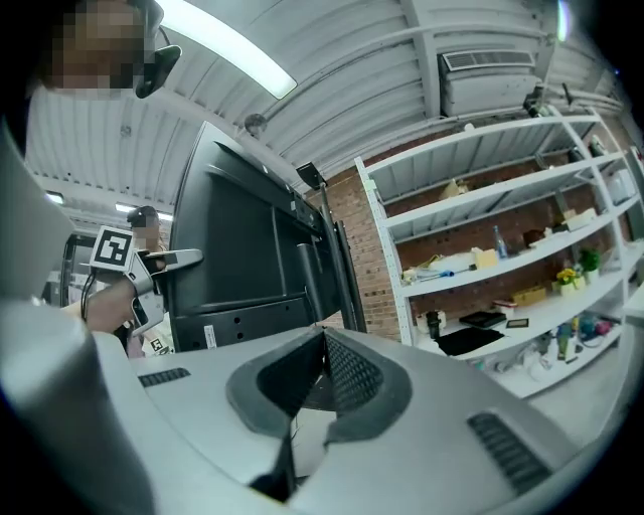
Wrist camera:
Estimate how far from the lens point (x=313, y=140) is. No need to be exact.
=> 1.6 metres
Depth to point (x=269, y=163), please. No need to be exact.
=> 1.7 metres
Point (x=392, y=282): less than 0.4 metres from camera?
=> No
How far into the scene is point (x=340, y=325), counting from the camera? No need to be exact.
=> 1.6 metres
